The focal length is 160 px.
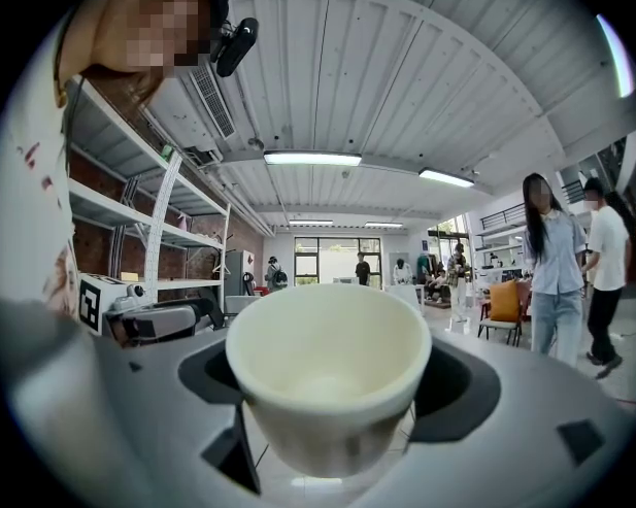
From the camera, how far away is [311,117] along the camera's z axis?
152.5cm

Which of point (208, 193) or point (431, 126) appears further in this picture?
point (208, 193)

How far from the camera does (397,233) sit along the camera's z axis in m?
5.364

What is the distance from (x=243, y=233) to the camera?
399.5 cm

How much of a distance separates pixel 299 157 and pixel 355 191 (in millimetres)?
1895

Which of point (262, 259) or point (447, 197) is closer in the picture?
point (447, 197)

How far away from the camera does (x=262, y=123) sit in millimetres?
1560

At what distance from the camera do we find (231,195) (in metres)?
2.636

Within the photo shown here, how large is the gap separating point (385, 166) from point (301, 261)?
393.4 cm

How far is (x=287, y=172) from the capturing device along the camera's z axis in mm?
2644

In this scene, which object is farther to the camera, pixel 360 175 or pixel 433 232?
pixel 433 232

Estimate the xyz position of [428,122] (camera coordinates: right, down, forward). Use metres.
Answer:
(1.382, -1.685, 1.337)

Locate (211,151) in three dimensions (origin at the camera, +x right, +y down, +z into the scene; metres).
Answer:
(-1.424, -1.341, 1.628)

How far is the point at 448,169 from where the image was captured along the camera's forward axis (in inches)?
83.52

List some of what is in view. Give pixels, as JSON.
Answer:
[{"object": "cup", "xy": [327, 365]}]

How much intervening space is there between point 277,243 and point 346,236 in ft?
8.015

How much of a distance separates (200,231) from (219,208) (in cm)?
88.4

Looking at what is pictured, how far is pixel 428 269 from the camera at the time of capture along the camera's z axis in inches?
209.32
